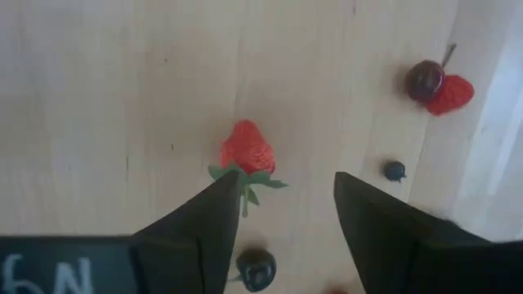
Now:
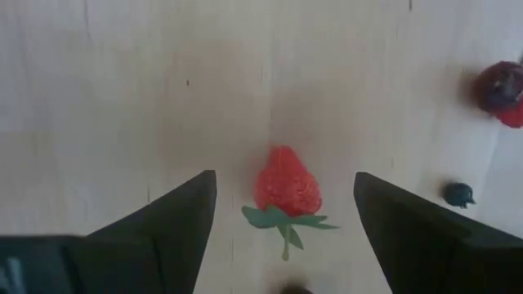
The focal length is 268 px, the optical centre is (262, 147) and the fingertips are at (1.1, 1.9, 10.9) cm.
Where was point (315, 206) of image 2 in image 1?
[269, 167]
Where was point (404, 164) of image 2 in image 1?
[349, 145]
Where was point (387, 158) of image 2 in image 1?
[336, 138]
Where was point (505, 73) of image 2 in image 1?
[426, 69]
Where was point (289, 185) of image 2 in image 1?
[248, 149]
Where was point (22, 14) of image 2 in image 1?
out of view
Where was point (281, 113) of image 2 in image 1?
[247, 97]
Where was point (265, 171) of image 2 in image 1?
[229, 140]
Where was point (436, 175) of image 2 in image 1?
[377, 155]
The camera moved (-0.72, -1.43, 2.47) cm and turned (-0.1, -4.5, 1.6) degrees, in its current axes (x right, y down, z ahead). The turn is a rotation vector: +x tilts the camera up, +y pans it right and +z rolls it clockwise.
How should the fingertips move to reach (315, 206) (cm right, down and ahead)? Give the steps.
Match in image 1: (269, 167)
Lens distortion: small
Without the rotation = (269, 167) rotated by (0.1, 4.5, -1.6) degrees = (291, 166)
Shift in y = 166 − 206 = -40 px
Pixels from centre = 166 − 147 = 19 px
Depth = (focal length × move down − pixels from centre × move ahead) ÷ shift = (268 × (-1.43) − 19 × 2.47) ÷ (-40) = (-383.24 − 46.93) ÷ (-40) = -430.17 ÷ (-40) = 10.8 cm
Right of the camera = (x − centre x) × depth ÷ focal length = (315 − 262) × 10.8 ÷ 268 = 2.1 cm
Down from the camera = (y − centre y) × depth ÷ focal length = (206 − 147) × 10.8 ÷ 268 = 2.4 cm
From the fingertips = (right, down, depth) − fingertips = (2.1, 2.4, 10.8) − (1.1, 1.9, 10.9) = (1.0, 0.5, -0.1) cm
Would closing now pinch that exact spot? yes
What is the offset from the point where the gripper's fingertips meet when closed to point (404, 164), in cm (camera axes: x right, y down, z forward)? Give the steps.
Match in image 1: (349, 145)
Lens distortion: small
Without the rotation = (349, 145) rotated by (0.1, 4.5, -1.6) degrees = (373, 142)
Shift in x = 373 − 404 = -31 px
Pixels from centre = 373 − 262 = 111 px
Depth = (focal length × move right − pixels from centre × move ahead) ÷ shift = (268 × (-0.72) − 111 × 2.47) ÷ (-31) = (-192.96 − 274.17) ÷ (-31) = -467.13 ÷ (-31) = 15.1 cm
Right of the camera = (x − centre x) × depth ÷ focal length = (404 − 262) × 15.1 ÷ 268 = 8.0 cm
Down from the camera = (y − centre y) × depth ÷ focal length = (164 − 147) × 15.1 ÷ 268 = 1.0 cm
From the fingertips = (right, down, depth) − fingertips = (8.0, 1.0, 15.1) − (1.1, 1.9, 10.9) = (6.9, -0.9, 4.2) cm
Would closing now pinch that exact spot? no
